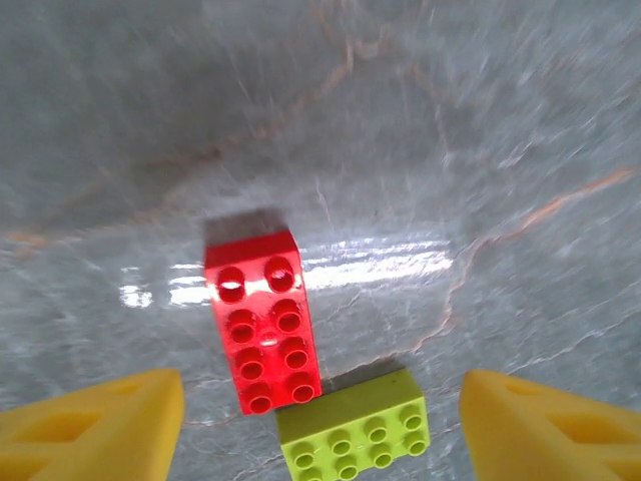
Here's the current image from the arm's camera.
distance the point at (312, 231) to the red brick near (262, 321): 38 millimeters.
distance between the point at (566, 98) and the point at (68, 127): 177 millimeters.
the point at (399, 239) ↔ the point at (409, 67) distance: 64 millimeters.
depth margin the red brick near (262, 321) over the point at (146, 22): 23 millimeters.
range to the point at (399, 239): 158 millimeters.
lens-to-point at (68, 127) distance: 119 millimeters.
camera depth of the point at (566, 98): 152 millimeters.
